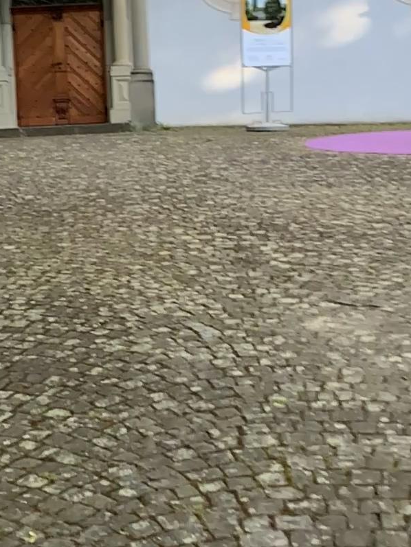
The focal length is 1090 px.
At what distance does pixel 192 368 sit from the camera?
4.35m

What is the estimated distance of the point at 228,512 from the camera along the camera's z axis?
296cm

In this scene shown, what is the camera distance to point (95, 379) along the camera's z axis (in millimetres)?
4247

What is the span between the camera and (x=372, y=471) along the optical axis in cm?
321

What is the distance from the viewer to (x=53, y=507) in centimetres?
303
